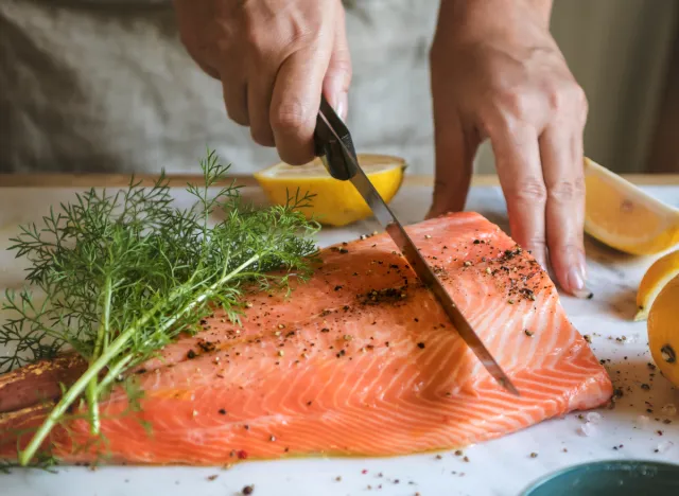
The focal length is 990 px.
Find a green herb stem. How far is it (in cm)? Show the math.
Location: (108, 357)
Edges: (19, 457), (259, 255)
Apparent size = sqrt((259 - 19)^2 + (457 - 255)^2) = 314 px
Actual size ≈ 12.0 cm
Distance from the camera = focal length * actual size / apparent size = 990 * 12.0 / 314 = 37.8 cm
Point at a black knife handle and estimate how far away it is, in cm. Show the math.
Location: (332, 144)
Edges: (320, 96), (344, 180)
Apparent size = sqrt((344 - 320)^2 + (180 - 96)^2) = 87 px
Actual size ≈ 4.3 cm
Distance from the camera = focal length * actual size / apparent size = 990 * 4.3 / 87 = 48.9 cm
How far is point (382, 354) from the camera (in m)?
0.41
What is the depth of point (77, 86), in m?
0.66
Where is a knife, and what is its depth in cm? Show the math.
Location: (350, 171)
Edges: (320, 99), (514, 393)
Apparent size = sqrt((514 - 320)^2 + (393 - 99)^2) = 352 px
Actual size ≈ 16.7 cm
Distance from the camera = focal length * actual size / apparent size = 990 * 16.7 / 352 = 47.0 cm
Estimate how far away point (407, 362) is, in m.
0.41
